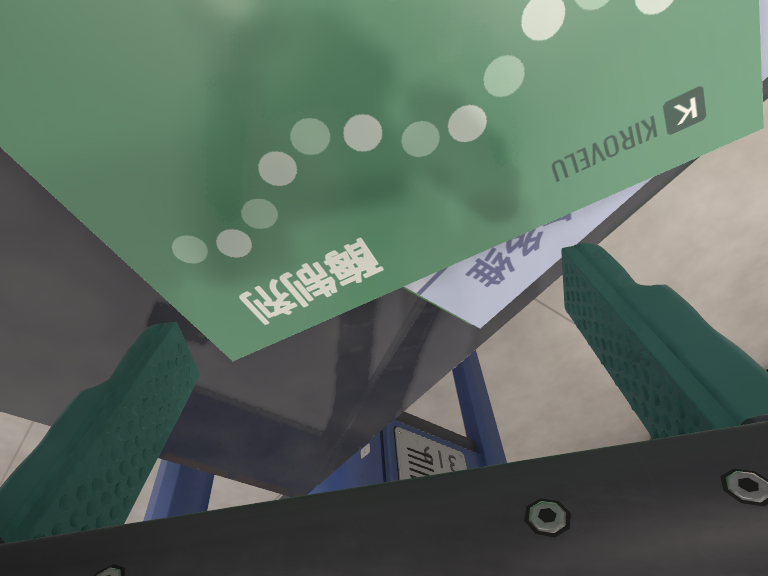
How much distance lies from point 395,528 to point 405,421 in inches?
30.40

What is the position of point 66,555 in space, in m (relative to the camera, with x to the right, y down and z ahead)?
(-0.039, 0.033, 0.064)

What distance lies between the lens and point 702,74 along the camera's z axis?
155 millimetres

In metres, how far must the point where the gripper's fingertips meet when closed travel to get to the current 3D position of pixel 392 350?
0.159

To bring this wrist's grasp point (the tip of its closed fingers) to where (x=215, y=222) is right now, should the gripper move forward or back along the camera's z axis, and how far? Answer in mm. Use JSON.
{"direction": "forward", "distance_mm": 24}

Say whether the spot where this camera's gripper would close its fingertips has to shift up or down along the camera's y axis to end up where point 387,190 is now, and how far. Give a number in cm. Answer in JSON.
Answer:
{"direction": "up", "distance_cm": 4.0}

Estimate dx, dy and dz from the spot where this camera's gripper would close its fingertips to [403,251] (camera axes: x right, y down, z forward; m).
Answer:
(0.011, -0.021, 0.037)

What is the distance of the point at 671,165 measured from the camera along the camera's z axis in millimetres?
174

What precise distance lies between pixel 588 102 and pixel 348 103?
7.3cm

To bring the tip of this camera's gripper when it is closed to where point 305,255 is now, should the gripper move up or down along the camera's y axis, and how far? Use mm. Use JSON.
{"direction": "up", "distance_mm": 19}

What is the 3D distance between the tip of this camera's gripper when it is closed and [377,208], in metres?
0.043

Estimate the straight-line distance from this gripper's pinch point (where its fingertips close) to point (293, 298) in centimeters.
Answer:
5.7

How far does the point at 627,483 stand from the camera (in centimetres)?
5.7

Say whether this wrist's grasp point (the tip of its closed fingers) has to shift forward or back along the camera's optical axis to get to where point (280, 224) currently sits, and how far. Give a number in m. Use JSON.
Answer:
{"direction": "forward", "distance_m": 0.026}

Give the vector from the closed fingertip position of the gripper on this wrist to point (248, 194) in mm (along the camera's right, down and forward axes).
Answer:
(-40, -38, 18)

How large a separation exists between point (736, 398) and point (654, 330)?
0.88 inches

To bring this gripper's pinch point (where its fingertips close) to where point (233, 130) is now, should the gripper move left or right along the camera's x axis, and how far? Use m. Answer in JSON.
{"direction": "left", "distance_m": 0.041}

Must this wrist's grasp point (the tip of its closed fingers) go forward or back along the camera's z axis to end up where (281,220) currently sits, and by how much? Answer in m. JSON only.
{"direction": "forward", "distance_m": 0.025}

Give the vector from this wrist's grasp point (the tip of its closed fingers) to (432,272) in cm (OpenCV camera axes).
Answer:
(2.2, -1.4, 4.4)

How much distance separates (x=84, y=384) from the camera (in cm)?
31.0
